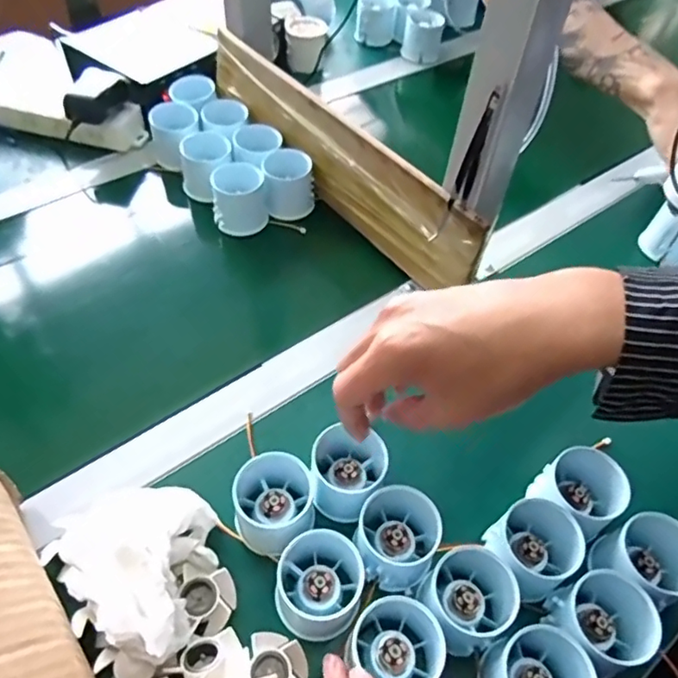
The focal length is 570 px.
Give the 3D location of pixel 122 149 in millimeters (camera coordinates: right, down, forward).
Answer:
(-255, -222, 670)

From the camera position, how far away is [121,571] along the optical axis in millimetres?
338

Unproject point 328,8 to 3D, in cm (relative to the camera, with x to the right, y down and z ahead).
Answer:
(-1.6, -50.5, 87.1)

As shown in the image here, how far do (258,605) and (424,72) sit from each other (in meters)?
0.784

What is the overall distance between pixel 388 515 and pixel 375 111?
0.934 metres

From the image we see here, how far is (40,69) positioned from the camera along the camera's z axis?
763 millimetres

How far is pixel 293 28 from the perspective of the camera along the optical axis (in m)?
0.787

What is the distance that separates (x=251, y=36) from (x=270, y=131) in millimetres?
103

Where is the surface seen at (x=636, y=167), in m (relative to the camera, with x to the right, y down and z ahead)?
(0.309, -0.178, 0.594)

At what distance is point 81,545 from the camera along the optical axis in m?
0.354

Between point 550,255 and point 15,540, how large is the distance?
66.6cm

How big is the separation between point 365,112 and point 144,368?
712mm

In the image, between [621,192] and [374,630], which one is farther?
[621,192]

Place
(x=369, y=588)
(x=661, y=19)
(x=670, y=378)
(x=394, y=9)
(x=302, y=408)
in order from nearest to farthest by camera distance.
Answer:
(x=670, y=378)
(x=369, y=588)
(x=302, y=408)
(x=394, y=9)
(x=661, y=19)

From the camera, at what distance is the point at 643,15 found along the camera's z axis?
224.6 centimetres

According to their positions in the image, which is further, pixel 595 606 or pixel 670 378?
pixel 595 606

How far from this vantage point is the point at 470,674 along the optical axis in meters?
0.351

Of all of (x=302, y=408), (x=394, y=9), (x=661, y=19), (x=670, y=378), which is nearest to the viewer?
(x=670, y=378)

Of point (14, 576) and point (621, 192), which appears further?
point (621, 192)

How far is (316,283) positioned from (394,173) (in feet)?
0.758

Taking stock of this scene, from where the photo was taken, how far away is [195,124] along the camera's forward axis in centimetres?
63.1

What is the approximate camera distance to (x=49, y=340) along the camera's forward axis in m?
0.818

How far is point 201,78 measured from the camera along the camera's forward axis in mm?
671
